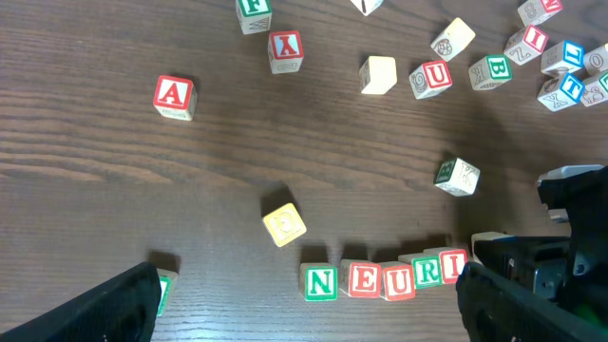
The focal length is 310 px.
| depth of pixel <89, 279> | 0.27 m |
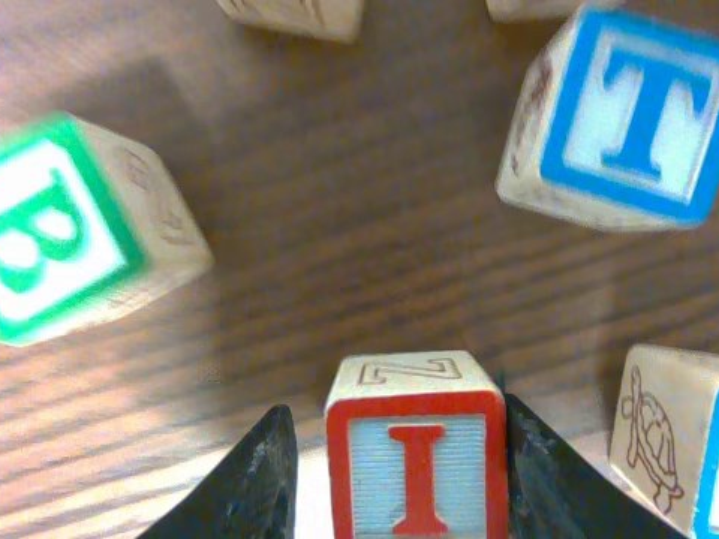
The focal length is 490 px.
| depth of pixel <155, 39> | 0.11 m |
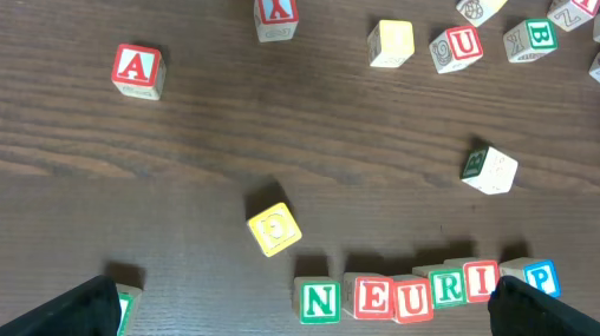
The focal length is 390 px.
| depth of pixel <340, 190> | 0.32 m |
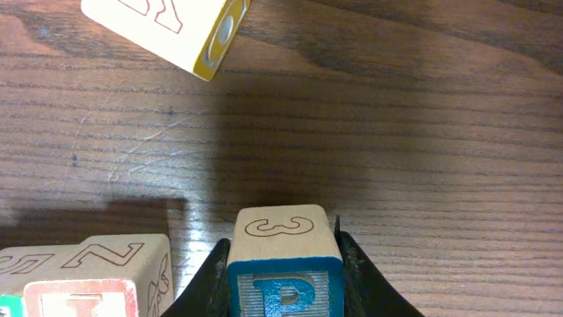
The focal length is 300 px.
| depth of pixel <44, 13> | 0.10 m |
